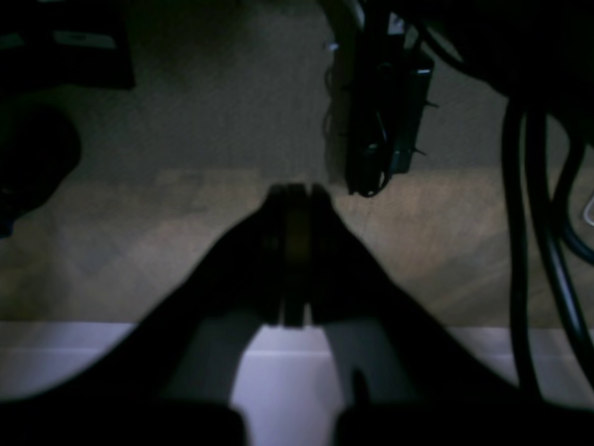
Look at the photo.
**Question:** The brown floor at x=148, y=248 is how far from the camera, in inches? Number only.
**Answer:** 37.7

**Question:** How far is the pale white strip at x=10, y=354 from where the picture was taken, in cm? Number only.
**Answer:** 110.4

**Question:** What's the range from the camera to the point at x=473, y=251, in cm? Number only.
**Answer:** 101.3

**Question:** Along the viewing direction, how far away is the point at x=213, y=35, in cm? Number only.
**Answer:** 60.3

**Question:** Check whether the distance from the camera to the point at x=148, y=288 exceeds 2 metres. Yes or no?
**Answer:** no

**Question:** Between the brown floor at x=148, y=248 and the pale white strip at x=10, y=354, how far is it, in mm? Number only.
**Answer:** 676

